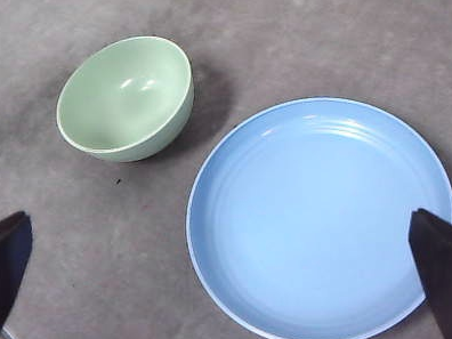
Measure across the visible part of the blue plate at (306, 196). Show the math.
Actual size ≈ 19.7 cm
Edge pixels: (269, 338), (363, 104)
Size in the image = √((363 - 269)² + (338 - 104)²) = 252 px
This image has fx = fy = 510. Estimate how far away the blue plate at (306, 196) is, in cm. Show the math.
Depth = focal length × actual size / size in the image = 510 × 19.7 / 252 = 39.9 cm
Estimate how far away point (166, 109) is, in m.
0.519
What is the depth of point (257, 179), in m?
0.437
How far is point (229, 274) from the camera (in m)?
0.395
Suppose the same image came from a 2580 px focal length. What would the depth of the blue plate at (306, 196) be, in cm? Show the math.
Depth = focal length × actual size / size in the image = 2580 × 19.7 / 252 = 201.7 cm
